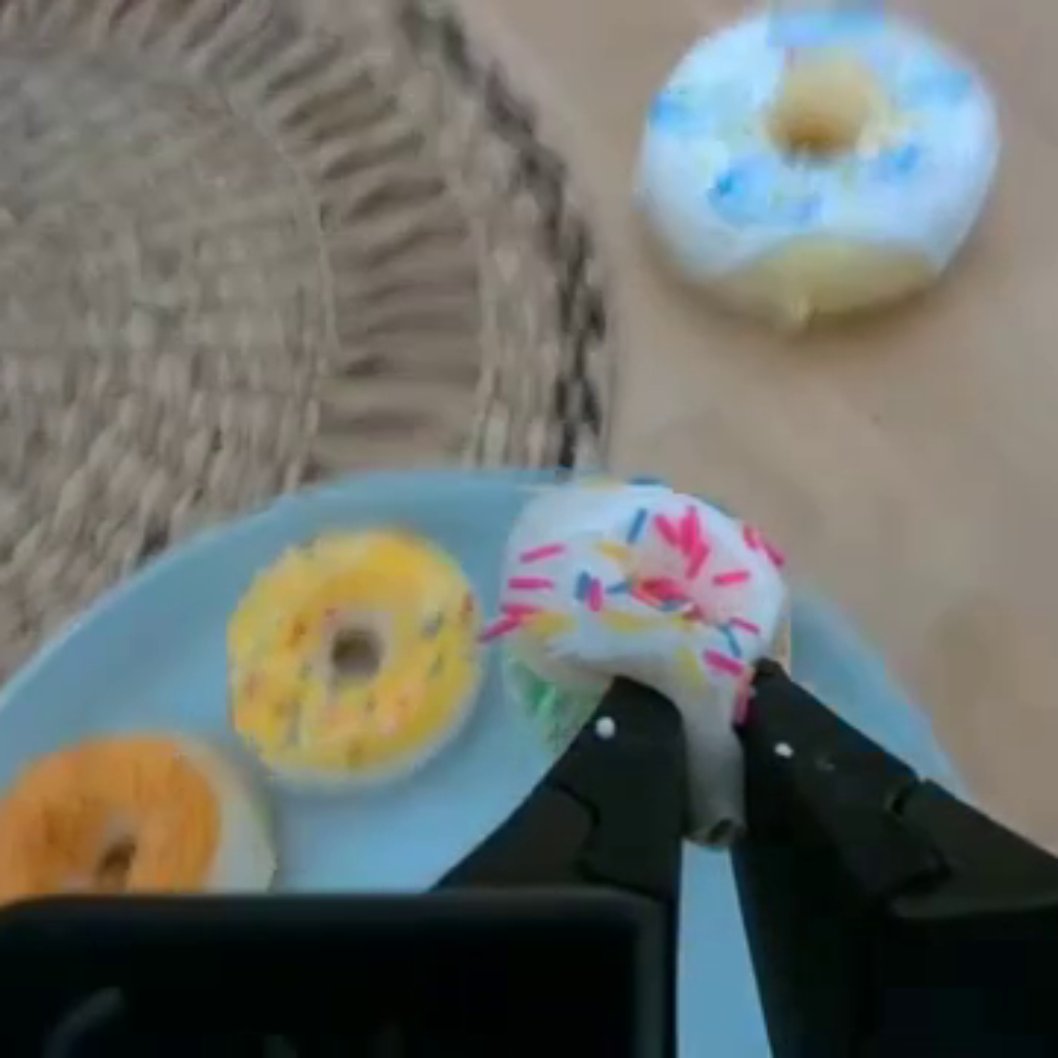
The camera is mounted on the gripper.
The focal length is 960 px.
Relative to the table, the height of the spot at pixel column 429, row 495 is 0.02 m.
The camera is 0.19 m above the table.
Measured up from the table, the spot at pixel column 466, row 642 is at 0.02 m.
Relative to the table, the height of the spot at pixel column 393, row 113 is 0.00 m.
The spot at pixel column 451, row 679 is 0.02 m above the table.
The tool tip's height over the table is 0.08 m.
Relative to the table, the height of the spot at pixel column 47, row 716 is 0.02 m.
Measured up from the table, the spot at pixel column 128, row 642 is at 0.02 m.
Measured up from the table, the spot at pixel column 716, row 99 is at 0.03 m.
